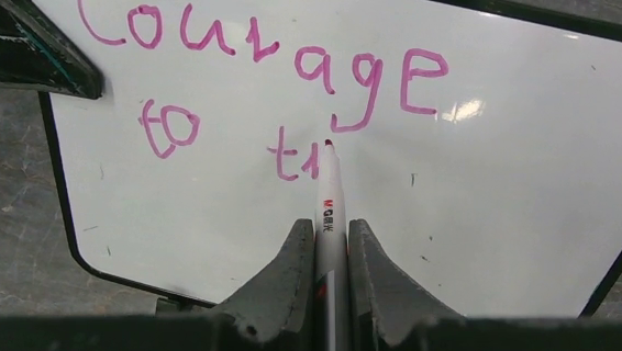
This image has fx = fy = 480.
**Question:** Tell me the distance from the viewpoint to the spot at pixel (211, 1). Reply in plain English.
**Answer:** From the viewpoint of this photo, the spot at pixel (211, 1) is 7.9 inches away.

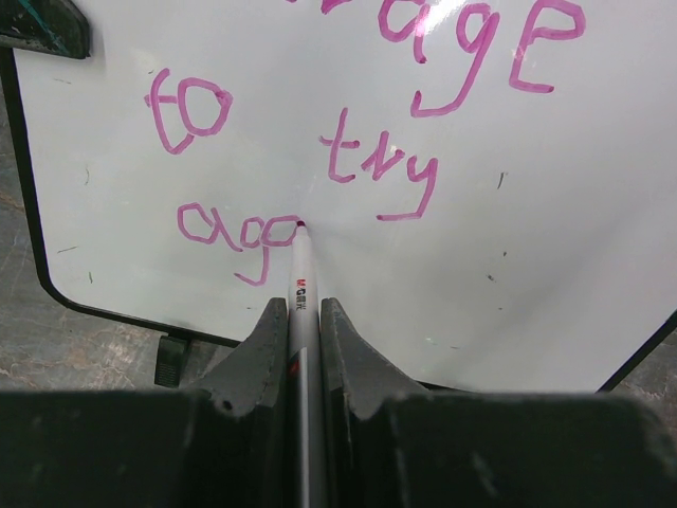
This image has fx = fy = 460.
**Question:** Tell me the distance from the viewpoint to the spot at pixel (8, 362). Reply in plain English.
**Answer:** From the viewpoint of this photo, the spot at pixel (8, 362) is 9.3 inches away.

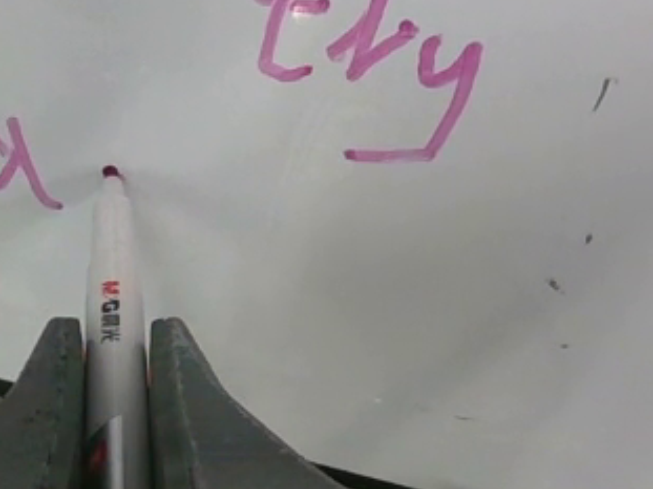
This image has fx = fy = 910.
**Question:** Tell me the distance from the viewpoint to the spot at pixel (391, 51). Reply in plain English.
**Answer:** From the viewpoint of this photo, the spot at pixel (391, 51) is 7.1 inches away.

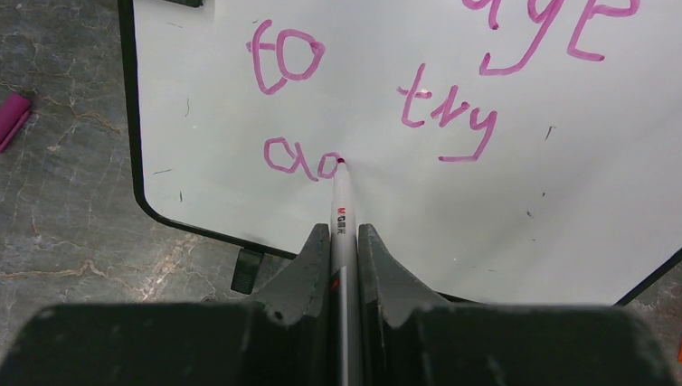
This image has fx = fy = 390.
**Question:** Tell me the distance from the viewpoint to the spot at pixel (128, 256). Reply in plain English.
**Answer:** From the viewpoint of this photo, the spot at pixel (128, 256) is 9.9 inches away.

